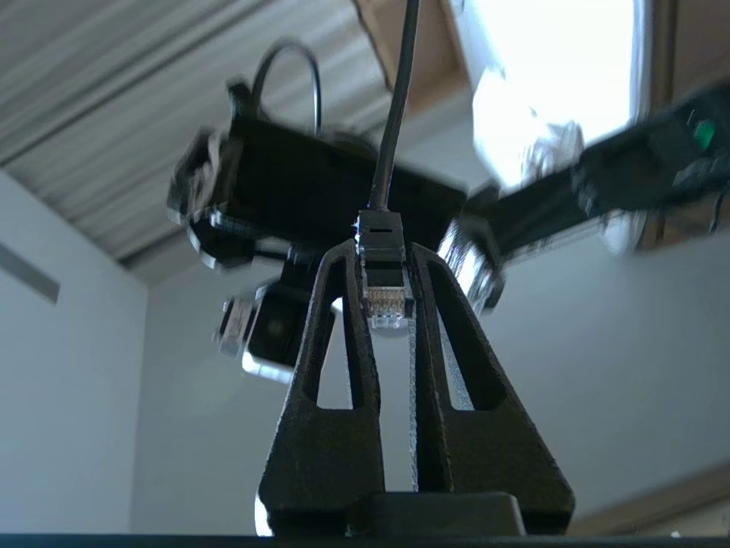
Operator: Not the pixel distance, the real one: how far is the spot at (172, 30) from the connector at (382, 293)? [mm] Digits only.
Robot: 2089
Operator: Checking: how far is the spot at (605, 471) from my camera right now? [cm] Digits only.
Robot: 140.0
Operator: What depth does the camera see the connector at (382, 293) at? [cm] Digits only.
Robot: 11.8
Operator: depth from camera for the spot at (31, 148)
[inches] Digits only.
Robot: 77.2
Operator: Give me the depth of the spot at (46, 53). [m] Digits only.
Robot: 1.777
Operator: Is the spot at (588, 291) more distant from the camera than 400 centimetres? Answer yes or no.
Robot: no
